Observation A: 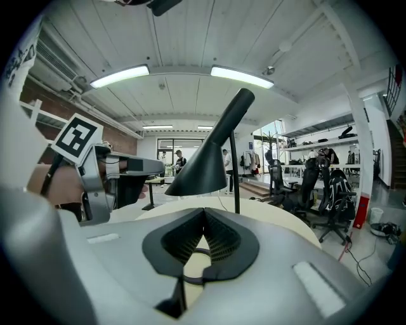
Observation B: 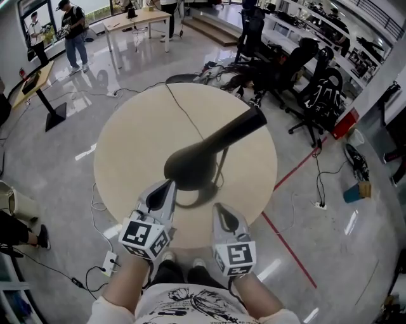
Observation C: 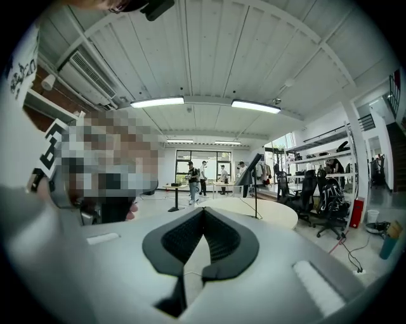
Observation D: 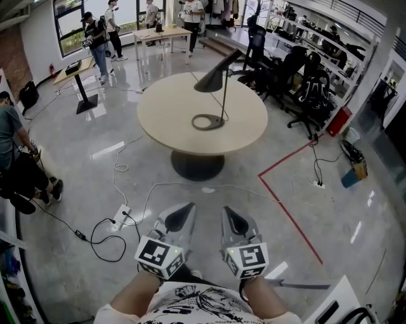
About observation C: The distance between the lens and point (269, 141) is 3.52 m.
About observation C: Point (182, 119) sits 2.72 m from the camera.
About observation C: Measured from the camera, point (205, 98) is 1.75 m away.
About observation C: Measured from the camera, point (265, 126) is 2.80 m away.
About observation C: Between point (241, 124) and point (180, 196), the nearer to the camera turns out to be point (241, 124).
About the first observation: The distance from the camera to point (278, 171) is 1.54 m.
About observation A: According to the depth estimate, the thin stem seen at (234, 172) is 0.20 m from the camera.
